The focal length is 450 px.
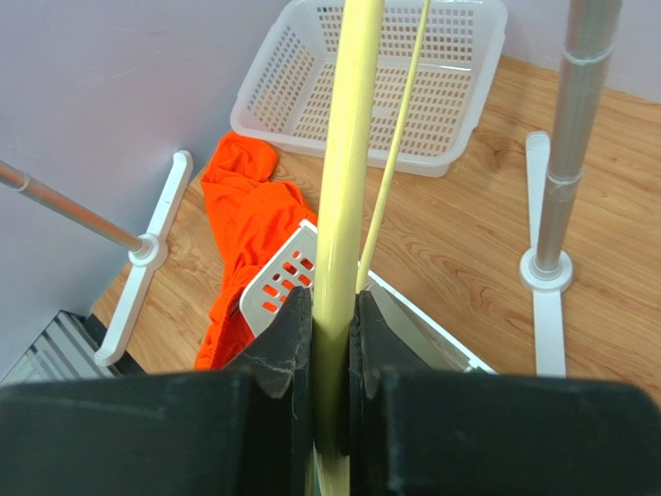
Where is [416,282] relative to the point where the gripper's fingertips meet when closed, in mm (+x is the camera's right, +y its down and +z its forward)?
(113, 28, 436)

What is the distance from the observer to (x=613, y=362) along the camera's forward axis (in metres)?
0.482

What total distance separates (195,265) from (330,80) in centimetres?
38.2

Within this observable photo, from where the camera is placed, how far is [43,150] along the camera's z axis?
0.624 meters

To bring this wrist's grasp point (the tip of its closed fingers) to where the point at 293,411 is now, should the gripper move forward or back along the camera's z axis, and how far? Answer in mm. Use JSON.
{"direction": "back", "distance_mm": 77}

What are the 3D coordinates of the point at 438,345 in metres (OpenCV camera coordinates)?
(0.075, 0.068, 0.307)

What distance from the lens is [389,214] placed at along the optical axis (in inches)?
24.99

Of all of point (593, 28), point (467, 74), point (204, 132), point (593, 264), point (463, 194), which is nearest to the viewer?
point (593, 28)

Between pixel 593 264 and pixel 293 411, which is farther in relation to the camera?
pixel 593 264

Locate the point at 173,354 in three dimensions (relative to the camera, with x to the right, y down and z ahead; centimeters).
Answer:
(-23.5, 15.9, 66.7)

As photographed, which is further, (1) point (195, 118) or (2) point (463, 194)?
(1) point (195, 118)

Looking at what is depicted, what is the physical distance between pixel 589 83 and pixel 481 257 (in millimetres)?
368

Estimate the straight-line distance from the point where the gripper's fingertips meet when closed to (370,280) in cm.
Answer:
16.9

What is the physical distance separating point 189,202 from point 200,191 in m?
0.027

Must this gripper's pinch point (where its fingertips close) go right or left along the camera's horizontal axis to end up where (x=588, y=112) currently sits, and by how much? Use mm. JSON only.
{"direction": "right", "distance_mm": 144}

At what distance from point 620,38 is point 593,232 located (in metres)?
0.235

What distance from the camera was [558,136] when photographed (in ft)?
0.883

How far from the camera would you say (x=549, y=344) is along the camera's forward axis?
0.492 metres

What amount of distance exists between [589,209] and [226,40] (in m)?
0.618

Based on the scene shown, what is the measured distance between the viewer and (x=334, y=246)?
0.110 m

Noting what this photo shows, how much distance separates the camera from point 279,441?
0.058 metres

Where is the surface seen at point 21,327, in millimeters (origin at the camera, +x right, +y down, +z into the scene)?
(-508, 131, 729)

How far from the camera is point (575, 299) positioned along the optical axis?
1.693 ft

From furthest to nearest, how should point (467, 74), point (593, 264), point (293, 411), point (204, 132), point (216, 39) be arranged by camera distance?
point (204, 132), point (216, 39), point (467, 74), point (593, 264), point (293, 411)

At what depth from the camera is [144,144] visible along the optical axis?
0.733m

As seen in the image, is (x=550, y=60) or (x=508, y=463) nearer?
(x=508, y=463)

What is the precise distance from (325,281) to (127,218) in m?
0.757
